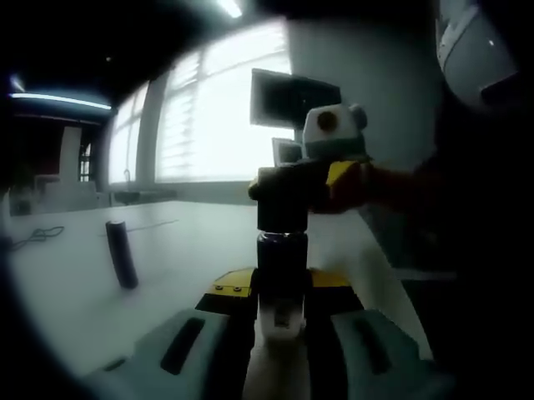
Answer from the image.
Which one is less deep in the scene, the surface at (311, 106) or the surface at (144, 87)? The surface at (311, 106).
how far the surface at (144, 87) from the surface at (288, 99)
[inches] 117.7 inches.
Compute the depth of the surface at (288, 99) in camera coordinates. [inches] 36.4 inches.
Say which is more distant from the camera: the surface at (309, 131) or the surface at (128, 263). The surface at (309, 131).
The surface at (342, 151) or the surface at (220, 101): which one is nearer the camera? The surface at (342, 151).
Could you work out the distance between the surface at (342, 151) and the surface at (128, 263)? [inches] 11.3 inches.
